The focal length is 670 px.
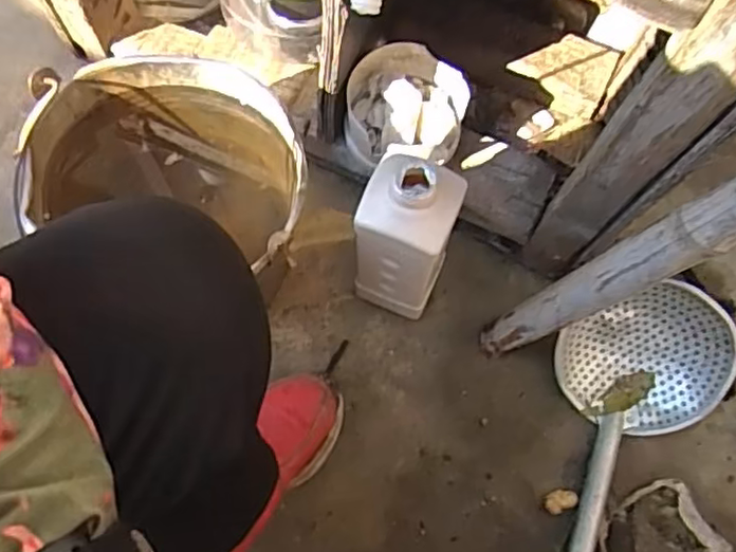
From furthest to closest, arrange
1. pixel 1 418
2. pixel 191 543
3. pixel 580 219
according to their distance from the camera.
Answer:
pixel 580 219, pixel 191 543, pixel 1 418

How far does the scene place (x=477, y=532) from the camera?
2.196 ft

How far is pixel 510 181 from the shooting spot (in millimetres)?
728

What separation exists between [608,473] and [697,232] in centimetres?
31.1

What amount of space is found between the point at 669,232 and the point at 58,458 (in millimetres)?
422

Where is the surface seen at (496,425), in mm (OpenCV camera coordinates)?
(134, 156, 702)

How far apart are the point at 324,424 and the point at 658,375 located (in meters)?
0.354

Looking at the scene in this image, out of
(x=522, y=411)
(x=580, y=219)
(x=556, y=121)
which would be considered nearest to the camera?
(x=580, y=219)

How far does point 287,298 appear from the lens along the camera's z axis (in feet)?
2.452

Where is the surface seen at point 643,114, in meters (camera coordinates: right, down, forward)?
(0.192, -0.113, 0.470)

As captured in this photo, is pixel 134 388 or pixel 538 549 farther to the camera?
pixel 538 549

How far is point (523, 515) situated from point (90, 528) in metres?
0.516

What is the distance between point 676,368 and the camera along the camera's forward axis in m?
0.701

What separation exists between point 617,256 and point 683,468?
0.961 ft

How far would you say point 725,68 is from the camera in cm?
40.1

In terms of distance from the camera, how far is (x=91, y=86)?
600mm

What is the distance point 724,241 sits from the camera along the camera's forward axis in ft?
1.529

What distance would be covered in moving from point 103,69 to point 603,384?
0.581 metres

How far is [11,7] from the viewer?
2.805ft

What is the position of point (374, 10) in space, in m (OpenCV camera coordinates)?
(0.004, -0.141, 0.356)

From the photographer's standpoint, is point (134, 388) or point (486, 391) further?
point (486, 391)

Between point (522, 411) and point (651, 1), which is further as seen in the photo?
point (522, 411)

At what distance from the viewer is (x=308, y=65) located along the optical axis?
0.764 m
